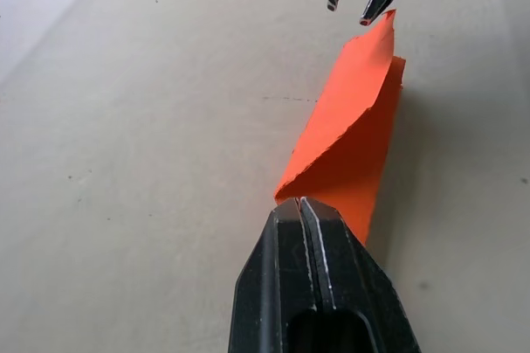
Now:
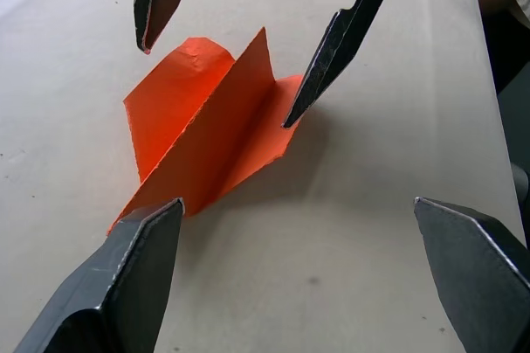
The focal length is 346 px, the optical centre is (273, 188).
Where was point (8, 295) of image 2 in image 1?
[97, 345]
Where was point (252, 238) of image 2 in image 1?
hidden
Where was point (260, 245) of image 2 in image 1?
hidden
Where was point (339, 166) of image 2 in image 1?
[434, 157]
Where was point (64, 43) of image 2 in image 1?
[109, 52]
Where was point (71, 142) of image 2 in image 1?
[134, 161]
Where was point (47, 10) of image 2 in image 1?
[86, 19]
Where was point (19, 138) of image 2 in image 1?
[80, 162]
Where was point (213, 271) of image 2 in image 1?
hidden
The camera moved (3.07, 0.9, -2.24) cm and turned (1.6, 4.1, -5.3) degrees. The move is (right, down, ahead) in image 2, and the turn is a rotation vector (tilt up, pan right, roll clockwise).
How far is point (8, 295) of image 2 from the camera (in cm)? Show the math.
Same point in image 1: (97, 345)
Lens distortion: too large to triangulate
Depth ≈ 13.4 cm
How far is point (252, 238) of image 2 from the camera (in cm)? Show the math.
Same point in image 1: hidden, so can't triangulate
Depth ≈ 16.5 cm
